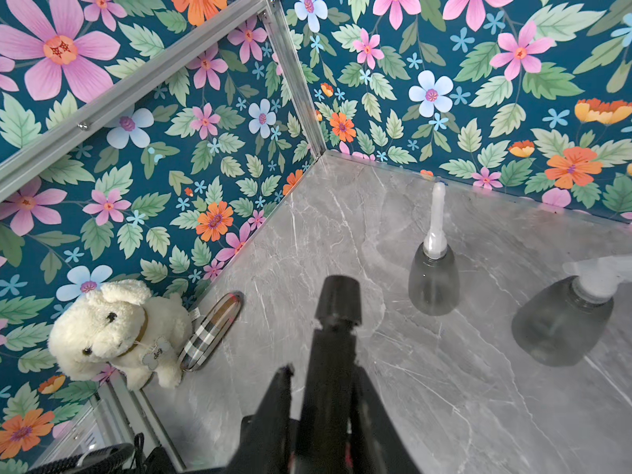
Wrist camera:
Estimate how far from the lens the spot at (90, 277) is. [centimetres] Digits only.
50.1
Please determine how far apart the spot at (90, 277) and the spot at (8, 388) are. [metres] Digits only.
0.207
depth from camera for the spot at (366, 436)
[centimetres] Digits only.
6.3
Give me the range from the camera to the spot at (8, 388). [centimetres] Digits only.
46.3
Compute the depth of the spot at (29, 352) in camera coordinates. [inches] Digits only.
18.4
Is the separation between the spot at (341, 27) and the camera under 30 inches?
yep
